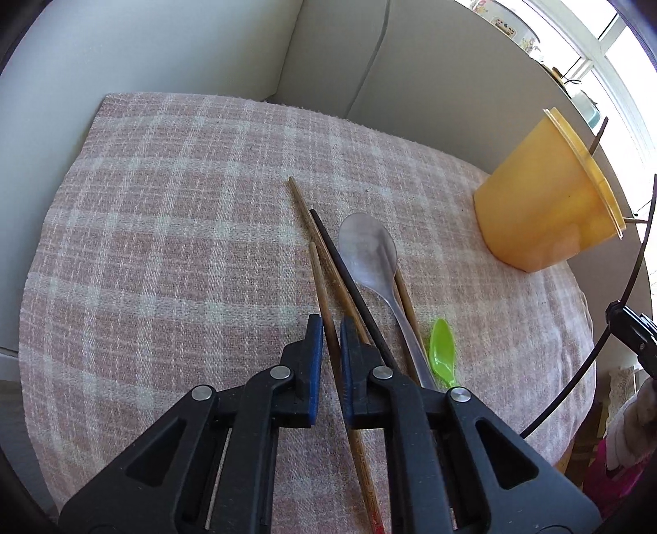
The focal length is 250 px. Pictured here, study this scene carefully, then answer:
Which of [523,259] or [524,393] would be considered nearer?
[524,393]

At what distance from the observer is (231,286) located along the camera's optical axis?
12.6cm

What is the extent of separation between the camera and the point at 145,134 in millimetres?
140

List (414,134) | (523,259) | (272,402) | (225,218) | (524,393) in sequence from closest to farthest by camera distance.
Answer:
(272,402)
(225,218)
(524,393)
(523,259)
(414,134)

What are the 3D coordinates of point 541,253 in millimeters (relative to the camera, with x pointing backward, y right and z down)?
(-184, 209, -6)

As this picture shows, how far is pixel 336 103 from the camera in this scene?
1.255 ft

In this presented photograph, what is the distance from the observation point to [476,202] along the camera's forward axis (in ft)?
0.755

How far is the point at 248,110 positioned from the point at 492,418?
0.801ft

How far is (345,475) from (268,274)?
0.123m

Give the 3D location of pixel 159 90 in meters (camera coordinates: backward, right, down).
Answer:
(-0.183, -0.184, -0.185)

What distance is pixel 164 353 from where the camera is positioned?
10.0cm

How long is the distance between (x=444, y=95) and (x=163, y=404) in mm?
458

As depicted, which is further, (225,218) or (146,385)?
(225,218)

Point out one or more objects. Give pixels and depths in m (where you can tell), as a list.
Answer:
- tub [547, 196]
- brown wooden chopstick [320, 286]: 0.143 m
- small green spoon [442, 353]: 0.144 m
- pink checked cloth [164, 230]: 0.124 m
- clear plastic spoon [367, 244]
- black chopstick [342, 268]: 0.149 m

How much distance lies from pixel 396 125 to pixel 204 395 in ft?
1.432

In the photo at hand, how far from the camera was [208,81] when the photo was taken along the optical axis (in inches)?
9.64

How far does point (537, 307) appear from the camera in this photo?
0.701 ft

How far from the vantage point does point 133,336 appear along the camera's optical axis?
0.097m
